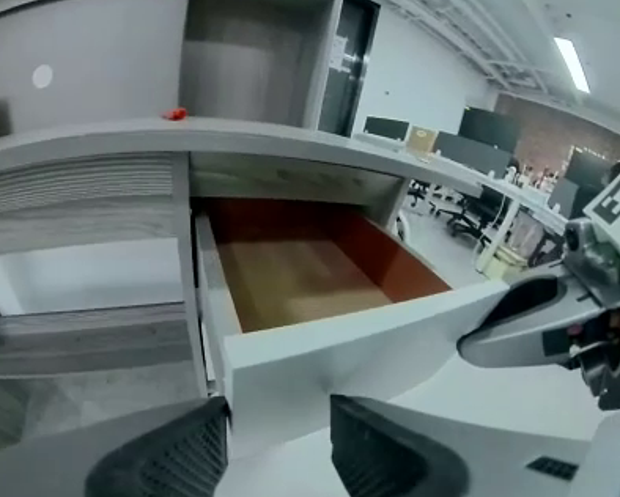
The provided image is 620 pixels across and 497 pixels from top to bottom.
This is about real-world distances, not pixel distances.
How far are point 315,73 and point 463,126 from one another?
2.320m

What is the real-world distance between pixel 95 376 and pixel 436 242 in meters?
2.792

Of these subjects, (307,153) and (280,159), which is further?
(280,159)

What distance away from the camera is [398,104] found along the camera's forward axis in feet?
11.270

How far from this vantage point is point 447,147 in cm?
211.9

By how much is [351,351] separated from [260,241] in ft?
0.631

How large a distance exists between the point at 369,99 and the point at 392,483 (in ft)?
13.142

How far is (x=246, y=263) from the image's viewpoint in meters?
0.225

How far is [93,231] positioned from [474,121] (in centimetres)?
273.1

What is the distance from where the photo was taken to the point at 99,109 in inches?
11.31

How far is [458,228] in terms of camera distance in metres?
2.826

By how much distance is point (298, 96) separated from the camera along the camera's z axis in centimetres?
48.0

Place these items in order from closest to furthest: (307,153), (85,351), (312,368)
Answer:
(312,368)
(307,153)
(85,351)

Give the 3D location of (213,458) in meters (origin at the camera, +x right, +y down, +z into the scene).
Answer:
(-0.042, 0.093, 0.075)

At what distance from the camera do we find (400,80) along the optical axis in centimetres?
323.8

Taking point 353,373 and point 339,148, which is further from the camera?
point 339,148

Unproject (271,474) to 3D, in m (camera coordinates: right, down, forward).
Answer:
(-0.084, 0.561, 0.428)

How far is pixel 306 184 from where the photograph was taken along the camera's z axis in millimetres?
216

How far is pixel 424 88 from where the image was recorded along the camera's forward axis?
3420 millimetres

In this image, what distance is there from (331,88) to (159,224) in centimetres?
364.8

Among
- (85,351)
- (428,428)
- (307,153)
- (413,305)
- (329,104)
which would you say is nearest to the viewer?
(428,428)

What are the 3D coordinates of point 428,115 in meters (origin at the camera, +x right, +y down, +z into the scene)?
(2.037, -2.301, 3.713)

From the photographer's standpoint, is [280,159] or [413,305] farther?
[280,159]
